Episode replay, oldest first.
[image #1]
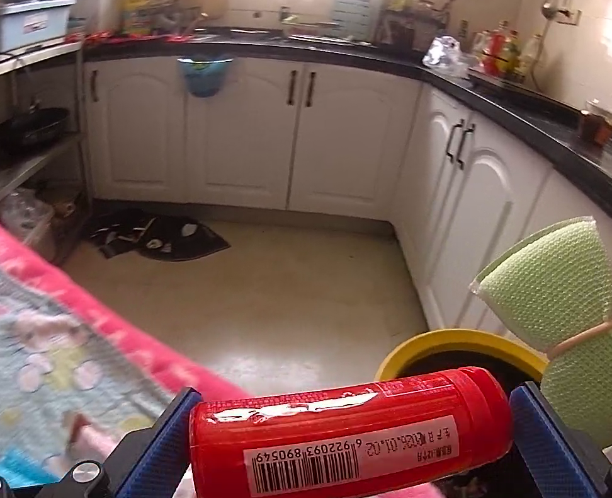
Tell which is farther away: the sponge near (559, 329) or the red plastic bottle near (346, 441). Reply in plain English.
The sponge, by depth.

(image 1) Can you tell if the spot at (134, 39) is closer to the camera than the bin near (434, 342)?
Nope

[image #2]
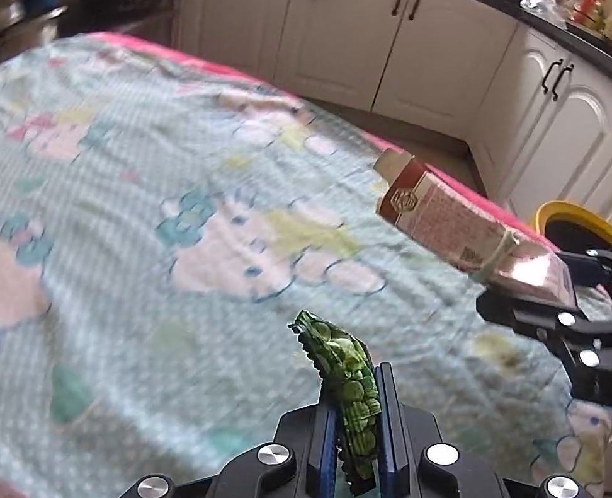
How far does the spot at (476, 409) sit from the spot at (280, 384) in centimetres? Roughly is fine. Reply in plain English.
Looks like 10 cm.

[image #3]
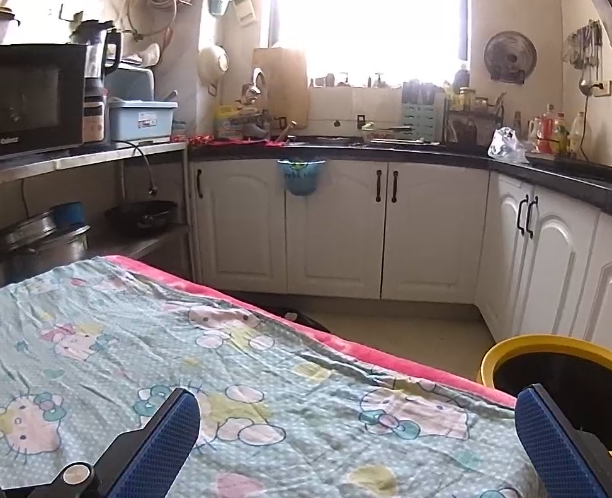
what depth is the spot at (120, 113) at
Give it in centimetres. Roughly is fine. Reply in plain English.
119 cm.

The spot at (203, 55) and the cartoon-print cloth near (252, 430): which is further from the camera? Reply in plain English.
The spot at (203, 55), by depth.

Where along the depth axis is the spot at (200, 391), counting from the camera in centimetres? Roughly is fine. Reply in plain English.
It's about 33 cm away.

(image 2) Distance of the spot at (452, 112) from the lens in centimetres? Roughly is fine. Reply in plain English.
The camera is 143 cm from the spot at (452, 112).

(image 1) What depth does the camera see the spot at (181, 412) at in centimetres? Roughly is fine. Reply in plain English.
The depth is 10 cm.

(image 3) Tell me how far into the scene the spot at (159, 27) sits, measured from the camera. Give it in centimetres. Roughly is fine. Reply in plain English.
161 cm, roughly.

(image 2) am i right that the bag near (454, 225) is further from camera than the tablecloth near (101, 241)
Nope

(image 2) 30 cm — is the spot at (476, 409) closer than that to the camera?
Yep

